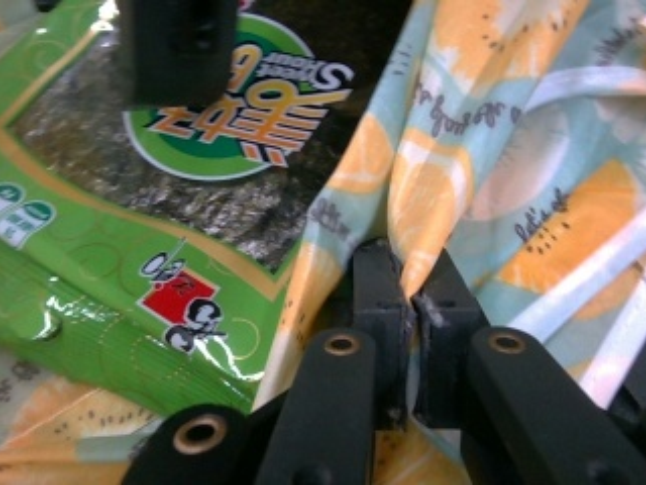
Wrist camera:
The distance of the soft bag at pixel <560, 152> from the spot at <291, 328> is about 3.4 inches.
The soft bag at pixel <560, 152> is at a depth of 4.4 inches.
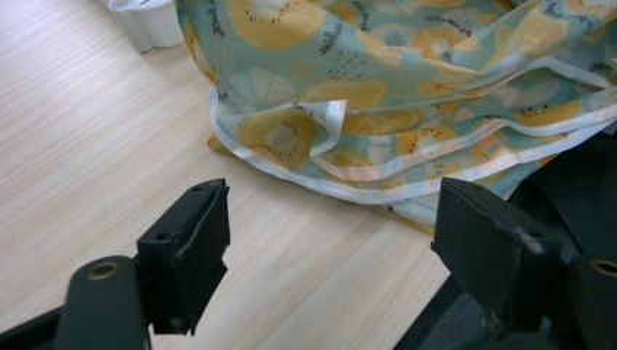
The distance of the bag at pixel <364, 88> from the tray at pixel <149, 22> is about 6.8 inches.
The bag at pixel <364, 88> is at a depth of 5.6 inches.
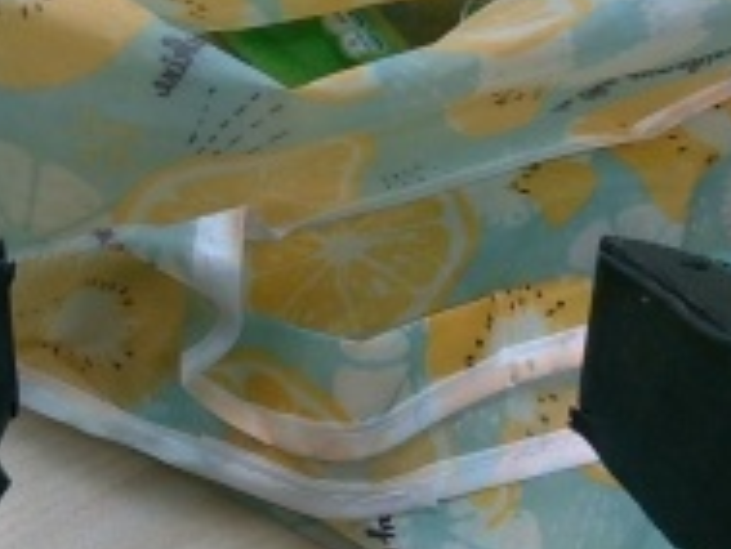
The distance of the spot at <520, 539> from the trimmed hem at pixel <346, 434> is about 1.5 inches.
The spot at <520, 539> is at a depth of 6.7 inches.
